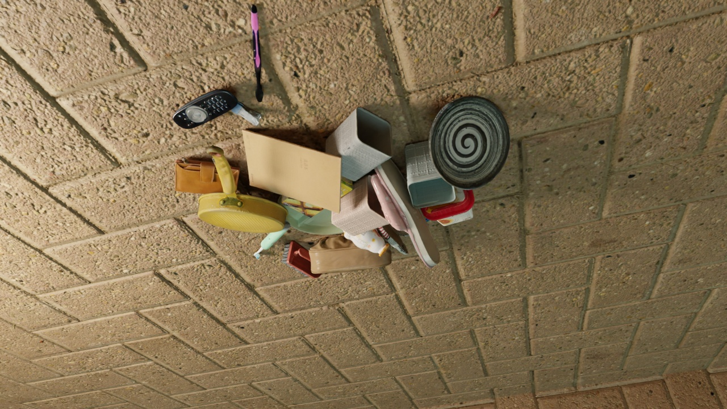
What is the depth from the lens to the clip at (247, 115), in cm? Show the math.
Edges: (232, 108), (259, 123)
Physical size across the view ≈ 5.8 cm
Apparent size = sqrt((259 - 232)^2 + (123 - 108)^2) = 31 px
Focal length ≈ 520 px
Distance = focal length * physical size / apparent size = 520 * 5.8 / 31 = 97.3 cm
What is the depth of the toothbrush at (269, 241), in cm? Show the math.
Edges: (253, 255), (288, 222)
Physical size across the view ≈ 12.0 cm
Apparent size = sqrt((288 - 253)^2 + (255 - 222)^2) = 48 px
Distance = focal length * physical size / apparent size = 520 * 12.0 / 48 = 130.0 cm
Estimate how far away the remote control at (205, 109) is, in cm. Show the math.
Edges: (175, 123), (232, 94)
Physical size across the view ≈ 11.7 cm
Apparent size = sqrt((232 - 175)^2 + (123 - 94)^2) = 64 px
Distance = focal length * physical size / apparent size = 520 * 11.7 / 64 = 95.1 cm
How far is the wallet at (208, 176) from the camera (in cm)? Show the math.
Edges: (175, 175), (238, 179)
Physical size across the view ≈ 13.4 cm
Apparent size = sqrt((238 - 175)^2 + (179 - 175)^2) = 63 px
Distance = focal length * physical size / apparent size = 520 * 13.4 / 63 = 110.6 cm
